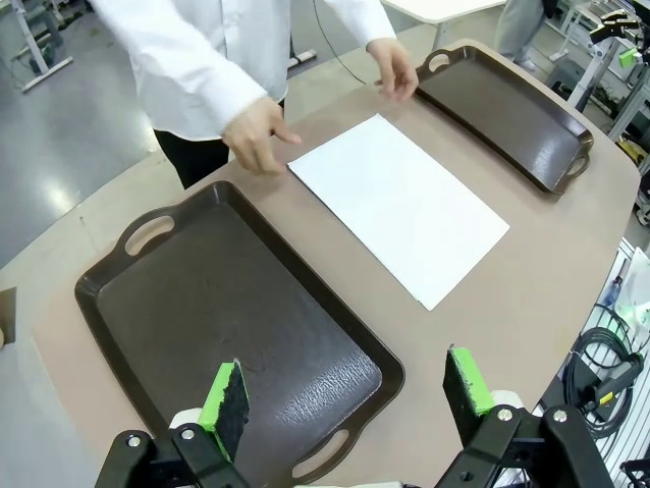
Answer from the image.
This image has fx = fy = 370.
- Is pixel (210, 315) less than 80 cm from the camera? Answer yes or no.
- Yes
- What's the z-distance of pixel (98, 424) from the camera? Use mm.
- Its depth is about 377 mm.
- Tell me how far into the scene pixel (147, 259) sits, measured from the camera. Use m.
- Roughly 0.488 m from the viewpoint.
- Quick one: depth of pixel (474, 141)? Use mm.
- Approximately 646 mm.
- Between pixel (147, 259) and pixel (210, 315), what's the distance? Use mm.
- Looks like 132 mm.
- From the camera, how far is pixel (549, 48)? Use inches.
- Estimated at 103.6 in.
